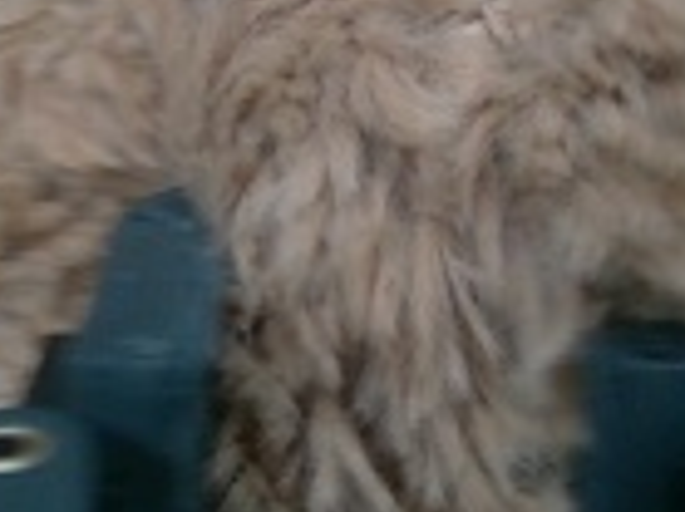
[request] What's the depth of the spot at pixel (519,100) in this frame?
[reply] Approximately 0.085 metres.
[request] the depth at the spot at pixel (145,509)?
[reply] It's roughly 0.074 metres from the lens.
[request] How far is the spot at pixel (539,489) away from the spot at pixel (519,100)?
[reply] Around 0.030 metres.
[request] how far is it the spot at pixel (145,509) to the spot at pixel (115,194)
[reply] It's about 0.029 metres.
[request] What distance is the spot at pixel (519,263) from the camera at?
[reply] 0.083 metres, roughly.
[request] What depth would a depth sensor at the camera report for the spot at pixel (337,342)?
[reply] 0.083 metres or so.
[request] How far is the spot at pixel (283,499) from me, looking through this camera?
[reply] Estimated at 0.083 metres.
